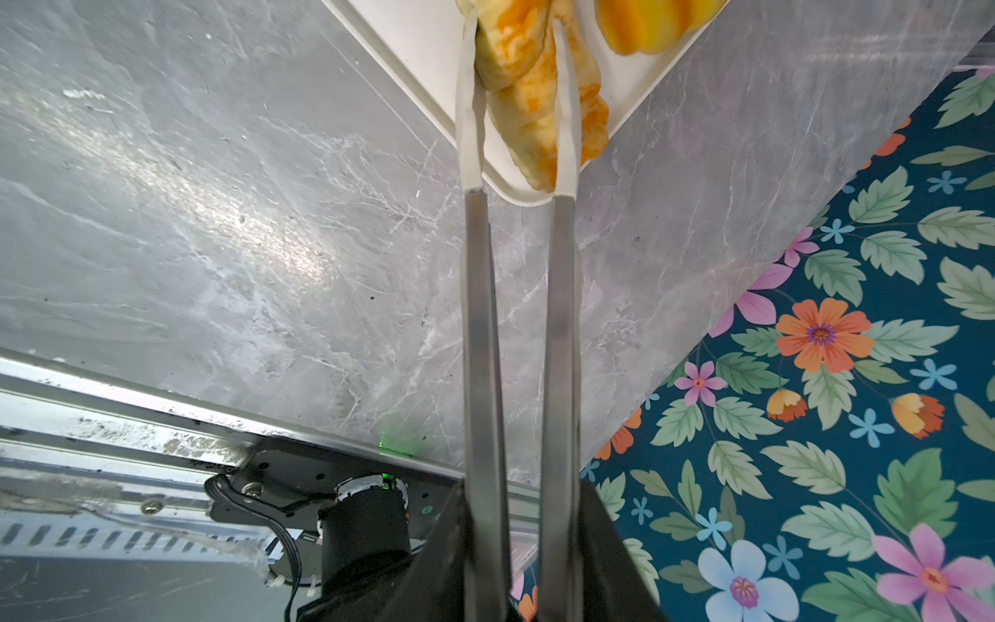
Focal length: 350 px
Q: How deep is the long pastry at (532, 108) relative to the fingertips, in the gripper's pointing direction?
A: Approx. 11.7cm
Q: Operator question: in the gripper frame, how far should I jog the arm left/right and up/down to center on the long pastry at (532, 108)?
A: Right by 0.8cm, then up by 8.9cm
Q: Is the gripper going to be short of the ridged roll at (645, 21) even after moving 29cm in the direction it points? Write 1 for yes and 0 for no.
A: 0
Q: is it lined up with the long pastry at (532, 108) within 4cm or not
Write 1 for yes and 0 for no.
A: 0
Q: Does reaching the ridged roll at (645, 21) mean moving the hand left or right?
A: Right
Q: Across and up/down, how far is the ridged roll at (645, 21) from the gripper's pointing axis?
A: Right by 7.0cm, then up by 12.9cm
